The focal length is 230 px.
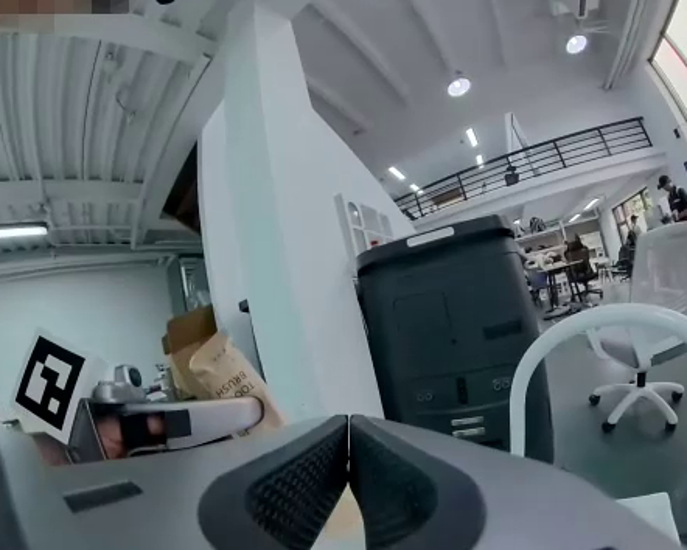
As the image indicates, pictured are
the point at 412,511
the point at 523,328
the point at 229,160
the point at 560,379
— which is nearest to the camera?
the point at 412,511

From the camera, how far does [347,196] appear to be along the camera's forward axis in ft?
7.450

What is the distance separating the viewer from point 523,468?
45mm

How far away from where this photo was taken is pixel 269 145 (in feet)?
1.877

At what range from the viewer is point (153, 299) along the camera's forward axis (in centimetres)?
304.6

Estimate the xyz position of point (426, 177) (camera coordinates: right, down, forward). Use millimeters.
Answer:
(2120, -2557, 5773)

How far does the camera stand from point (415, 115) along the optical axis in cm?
485.0

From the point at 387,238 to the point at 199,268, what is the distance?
202.2 cm

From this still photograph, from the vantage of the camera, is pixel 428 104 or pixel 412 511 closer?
pixel 412 511

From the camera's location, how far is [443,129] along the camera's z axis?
4829 millimetres

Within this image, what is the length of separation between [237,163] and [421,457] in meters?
0.776

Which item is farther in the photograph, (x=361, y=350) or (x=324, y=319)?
(x=361, y=350)

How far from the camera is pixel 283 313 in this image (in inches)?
20.79

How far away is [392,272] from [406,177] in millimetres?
6056

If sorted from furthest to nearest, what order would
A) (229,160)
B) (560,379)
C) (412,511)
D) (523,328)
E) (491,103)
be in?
1. (491,103)
2. (560,379)
3. (229,160)
4. (523,328)
5. (412,511)

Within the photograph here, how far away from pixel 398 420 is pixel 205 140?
6.573 ft

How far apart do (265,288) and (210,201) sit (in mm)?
1174

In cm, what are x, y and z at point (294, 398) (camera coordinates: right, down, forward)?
(-12.3, 29.9, 52.0)

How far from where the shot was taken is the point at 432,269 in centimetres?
64.1

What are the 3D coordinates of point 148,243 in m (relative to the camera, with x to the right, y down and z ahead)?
(-2.734, -0.515, 2.813)

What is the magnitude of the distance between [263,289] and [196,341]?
3.459 feet

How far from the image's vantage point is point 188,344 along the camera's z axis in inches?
49.02

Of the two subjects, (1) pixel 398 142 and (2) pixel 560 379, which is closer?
(2) pixel 560 379
